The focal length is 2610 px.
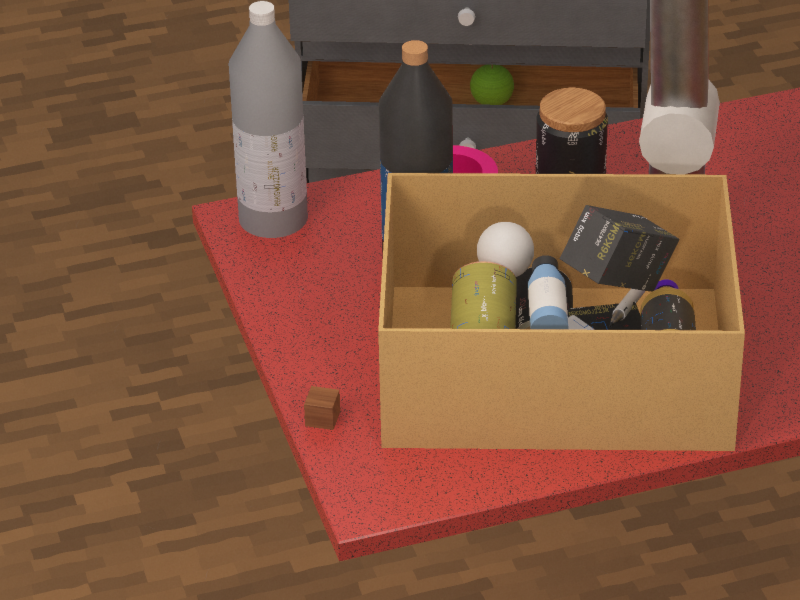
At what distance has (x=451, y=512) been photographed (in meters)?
2.878

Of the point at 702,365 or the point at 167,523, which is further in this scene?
the point at 167,523

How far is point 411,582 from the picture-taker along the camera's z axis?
403.6cm

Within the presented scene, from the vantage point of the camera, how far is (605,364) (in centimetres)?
287.9

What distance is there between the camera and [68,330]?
454.3 cm

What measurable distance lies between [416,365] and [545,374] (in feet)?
0.470

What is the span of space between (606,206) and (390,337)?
0.386m

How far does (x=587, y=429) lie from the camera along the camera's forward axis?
2.938 metres

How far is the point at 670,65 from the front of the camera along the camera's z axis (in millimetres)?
3069

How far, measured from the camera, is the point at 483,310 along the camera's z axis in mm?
2950

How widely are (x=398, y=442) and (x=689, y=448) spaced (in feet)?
1.080

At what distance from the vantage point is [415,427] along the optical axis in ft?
9.660

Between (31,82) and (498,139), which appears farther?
(31,82)

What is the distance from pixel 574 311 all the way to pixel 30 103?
2332 mm

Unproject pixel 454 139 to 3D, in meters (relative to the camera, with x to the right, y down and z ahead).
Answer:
(0.091, -0.268, 4.352)

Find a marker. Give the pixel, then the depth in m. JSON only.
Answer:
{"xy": [625, 305], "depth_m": 3.019}

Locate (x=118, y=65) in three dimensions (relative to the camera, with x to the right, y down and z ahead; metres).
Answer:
(-0.562, -0.468, 5.210)

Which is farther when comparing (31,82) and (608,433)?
(31,82)
